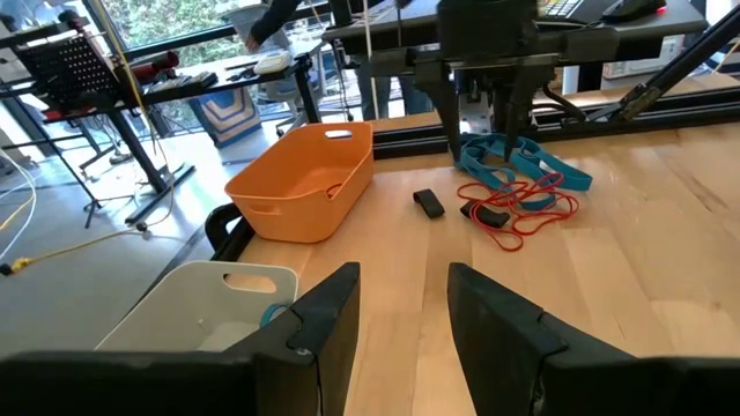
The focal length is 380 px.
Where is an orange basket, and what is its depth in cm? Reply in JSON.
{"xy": [315, 177], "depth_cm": 60.0}
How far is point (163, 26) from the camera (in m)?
3.28
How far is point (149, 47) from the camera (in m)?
3.31
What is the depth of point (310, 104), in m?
2.17
